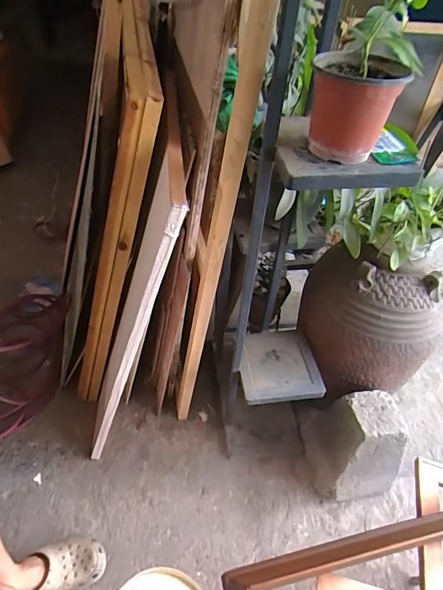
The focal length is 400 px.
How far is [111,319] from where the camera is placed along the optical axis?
105.3cm

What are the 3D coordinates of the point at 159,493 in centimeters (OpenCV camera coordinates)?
(-16.7, 53.6, 111.2)

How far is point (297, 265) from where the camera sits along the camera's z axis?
4.125 ft

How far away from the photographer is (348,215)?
0.81m

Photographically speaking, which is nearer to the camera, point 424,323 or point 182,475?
point 424,323

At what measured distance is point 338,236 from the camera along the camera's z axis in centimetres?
132.4

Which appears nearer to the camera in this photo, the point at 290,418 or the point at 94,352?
the point at 94,352

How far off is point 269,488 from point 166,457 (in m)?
0.31

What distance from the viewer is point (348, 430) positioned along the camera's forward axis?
1032 mm

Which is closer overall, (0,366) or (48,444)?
(48,444)

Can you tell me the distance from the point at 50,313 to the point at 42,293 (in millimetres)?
112

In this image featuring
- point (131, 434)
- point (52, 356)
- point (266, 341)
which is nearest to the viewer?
point (266, 341)

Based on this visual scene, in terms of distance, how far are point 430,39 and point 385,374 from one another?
6.586ft

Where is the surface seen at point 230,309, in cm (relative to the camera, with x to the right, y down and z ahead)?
(2.9, 4.6, 134.6)

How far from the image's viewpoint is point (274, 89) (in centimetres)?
108.7

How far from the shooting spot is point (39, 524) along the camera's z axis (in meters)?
1.06

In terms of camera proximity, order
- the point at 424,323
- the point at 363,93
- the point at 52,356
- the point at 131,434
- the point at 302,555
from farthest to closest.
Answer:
the point at 52,356 > the point at 131,434 > the point at 424,323 > the point at 302,555 > the point at 363,93

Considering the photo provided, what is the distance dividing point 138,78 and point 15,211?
5.001 ft

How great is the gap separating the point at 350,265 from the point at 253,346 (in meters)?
0.33

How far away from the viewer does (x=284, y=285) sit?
3.786 ft

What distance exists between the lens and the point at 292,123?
0.72m

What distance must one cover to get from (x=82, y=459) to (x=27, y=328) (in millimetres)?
577

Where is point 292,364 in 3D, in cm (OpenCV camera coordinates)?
(19.0, 18.4, 108.5)
